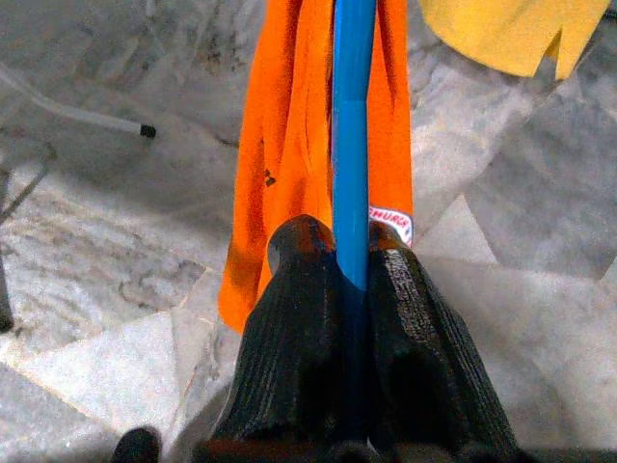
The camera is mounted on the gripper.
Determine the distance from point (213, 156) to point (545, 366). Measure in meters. Close to 0.773 m.
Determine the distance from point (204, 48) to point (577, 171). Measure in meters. Close to 0.951 m.
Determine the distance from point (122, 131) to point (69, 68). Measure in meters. Close to 0.270 m.
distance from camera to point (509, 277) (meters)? It's roughly 0.758 m from the lens.
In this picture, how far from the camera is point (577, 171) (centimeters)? That's 85.8 cm.
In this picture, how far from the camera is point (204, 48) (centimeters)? Approximately 102.9 cm.
